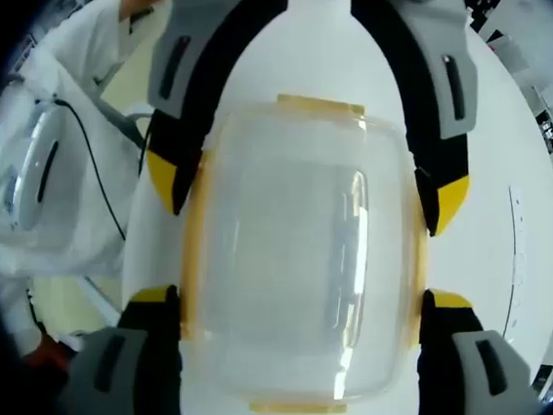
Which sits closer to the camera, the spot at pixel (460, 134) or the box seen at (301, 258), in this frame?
The spot at pixel (460, 134).

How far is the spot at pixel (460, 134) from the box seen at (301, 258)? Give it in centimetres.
15.4 centimetres.

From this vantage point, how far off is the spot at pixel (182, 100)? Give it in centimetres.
6.7 centimetres.

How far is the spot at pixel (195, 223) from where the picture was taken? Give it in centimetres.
11.1 centimetres.

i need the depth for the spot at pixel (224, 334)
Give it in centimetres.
16.4 centimetres.

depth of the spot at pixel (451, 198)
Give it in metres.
0.073 metres.

